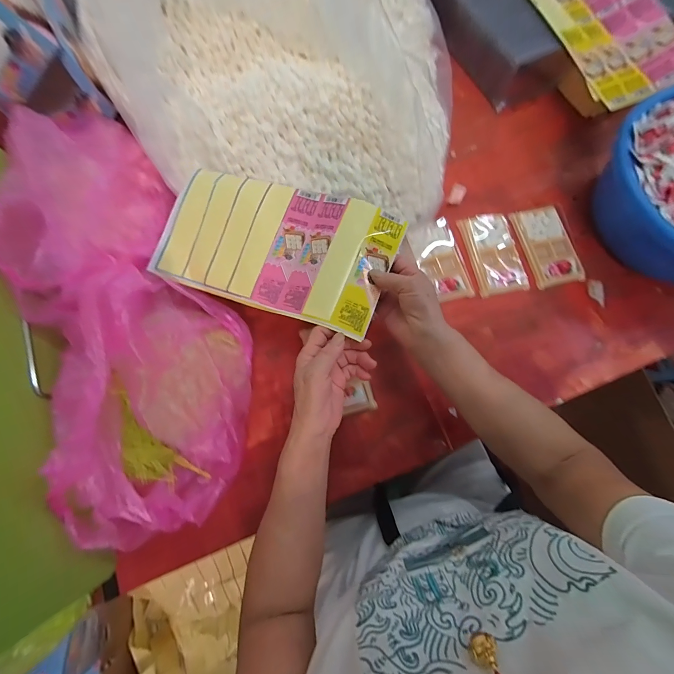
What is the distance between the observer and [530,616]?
0.21 metres

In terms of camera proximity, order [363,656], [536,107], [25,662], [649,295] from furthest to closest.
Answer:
1. [536,107]
2. [649,295]
3. [25,662]
4. [363,656]

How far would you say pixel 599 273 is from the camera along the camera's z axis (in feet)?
1.66

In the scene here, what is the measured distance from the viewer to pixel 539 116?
1.892ft

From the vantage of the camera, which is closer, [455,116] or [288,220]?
[288,220]

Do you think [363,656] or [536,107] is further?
[536,107]

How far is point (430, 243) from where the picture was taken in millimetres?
515

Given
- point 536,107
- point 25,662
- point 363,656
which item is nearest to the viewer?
point 363,656

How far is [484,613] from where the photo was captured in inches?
8.84

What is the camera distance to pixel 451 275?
1.641 ft

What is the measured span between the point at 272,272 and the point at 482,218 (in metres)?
0.37

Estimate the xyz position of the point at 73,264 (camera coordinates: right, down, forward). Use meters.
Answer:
(-0.325, -0.089, 0.382)

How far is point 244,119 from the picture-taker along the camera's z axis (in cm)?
47.7

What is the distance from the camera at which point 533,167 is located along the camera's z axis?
549 mm

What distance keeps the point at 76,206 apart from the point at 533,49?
75.8cm

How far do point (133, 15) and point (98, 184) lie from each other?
33.5 cm

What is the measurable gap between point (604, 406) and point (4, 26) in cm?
124.5

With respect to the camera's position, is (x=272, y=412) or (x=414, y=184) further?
(x=414, y=184)

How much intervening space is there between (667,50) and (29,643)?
3.913 ft

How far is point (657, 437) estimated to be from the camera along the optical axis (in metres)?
0.69

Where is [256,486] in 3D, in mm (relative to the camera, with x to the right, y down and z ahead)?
(-112, 207, 431)

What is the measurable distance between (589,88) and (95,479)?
2.928 ft

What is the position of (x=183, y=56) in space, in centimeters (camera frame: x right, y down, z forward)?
(-26.2, -47.8, 53.0)
